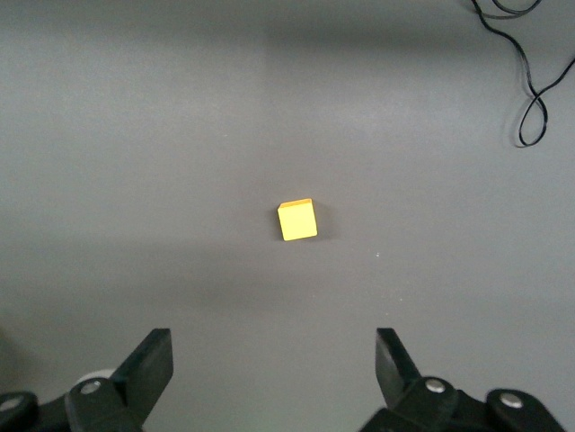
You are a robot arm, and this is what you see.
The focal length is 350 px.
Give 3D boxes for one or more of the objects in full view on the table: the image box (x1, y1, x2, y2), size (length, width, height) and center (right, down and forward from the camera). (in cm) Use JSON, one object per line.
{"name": "yellow cube", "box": [278, 199, 317, 241], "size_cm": [5.3, 5.1, 5.3], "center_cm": [1.6, 0.3, 53.6]}

